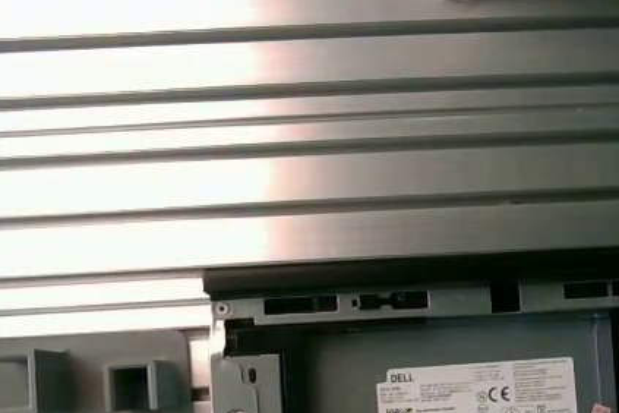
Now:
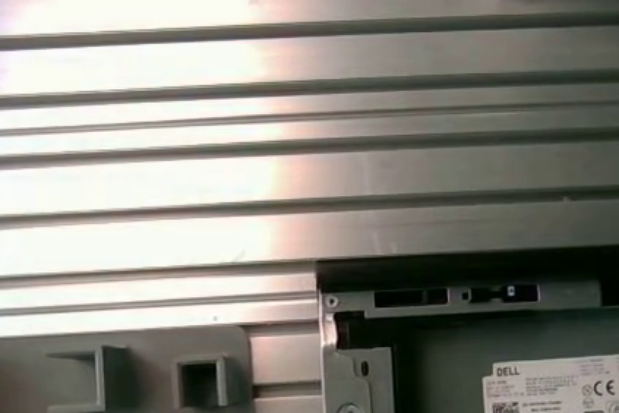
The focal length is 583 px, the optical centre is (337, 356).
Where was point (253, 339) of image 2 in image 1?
[191, 342]
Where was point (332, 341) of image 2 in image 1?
[221, 348]
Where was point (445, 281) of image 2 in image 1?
[334, 288]
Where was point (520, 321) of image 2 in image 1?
[414, 328]
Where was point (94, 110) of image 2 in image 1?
[34, 115]
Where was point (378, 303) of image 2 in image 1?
[267, 310]
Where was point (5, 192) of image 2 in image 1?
out of view
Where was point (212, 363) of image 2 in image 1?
[144, 368]
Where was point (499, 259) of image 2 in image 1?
[387, 266]
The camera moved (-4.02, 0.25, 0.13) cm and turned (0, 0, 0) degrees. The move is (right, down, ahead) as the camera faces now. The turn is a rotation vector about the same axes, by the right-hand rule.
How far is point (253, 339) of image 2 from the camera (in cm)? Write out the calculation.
Same point in image 1: (191, 342)
Lens distortion: small
Corrected for the turn = (191, 342) rotated by (0, 0, 0) degrees = (191, 342)
Disparity in x = 191 - 253 = -62 px
Pixels from centre = 191 - 337 = -146 px
Depth = (focal length × move right - pixels from centre × move ahead) / disparity = (583 × (-4.02) - (-146) × 0.13) / (-62) = (-2343.66 - (-18.98)) / (-62) = -2324.68 / (-62) = 37.5 cm
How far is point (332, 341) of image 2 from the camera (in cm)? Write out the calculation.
Same point in image 1: (221, 348)
Lens distortion: small
Corrected for the turn = (221, 348) rotated by (0, 0, 0) degrees = (221, 348)
Disparity in x = 221 - 332 = -111 px
Pixels from centre = 221 - 337 = -116 px
Depth = (focal length × move right - pixels from centre × move ahead) / disparity = (583 × (-4.02) - (-116) × 0.13) / (-111) = (-2343.66 - (-15.08)) / (-111) = -2328.58 / (-111) = 21.0 cm
